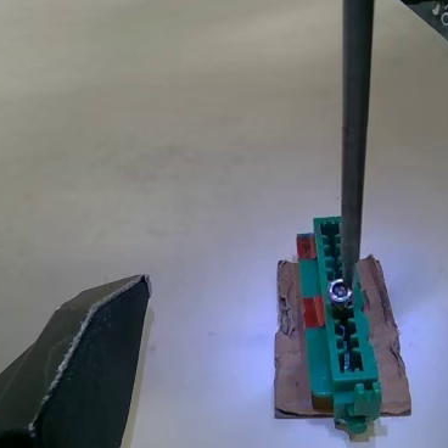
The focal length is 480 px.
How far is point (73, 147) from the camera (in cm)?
17.0
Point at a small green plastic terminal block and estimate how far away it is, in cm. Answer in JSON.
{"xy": [340, 351], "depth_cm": 9.4}
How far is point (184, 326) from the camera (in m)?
0.115
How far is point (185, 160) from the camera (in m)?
0.161
